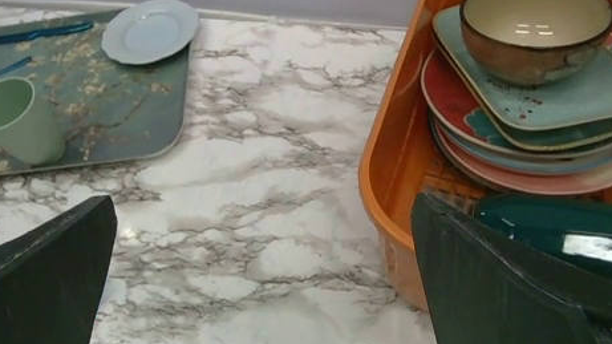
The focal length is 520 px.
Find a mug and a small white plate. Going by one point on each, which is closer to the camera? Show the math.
Mug: at (8, 112), depth ≈ 63.7 cm
Small white plate: at (153, 29), depth ≈ 80.0 cm
Comparison: 63.7 < 80.0
Answer: mug
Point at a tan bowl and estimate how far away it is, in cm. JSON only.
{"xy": [534, 28], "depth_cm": 50.3}
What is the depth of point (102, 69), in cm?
77.0
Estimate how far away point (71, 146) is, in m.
0.684
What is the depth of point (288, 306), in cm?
51.8
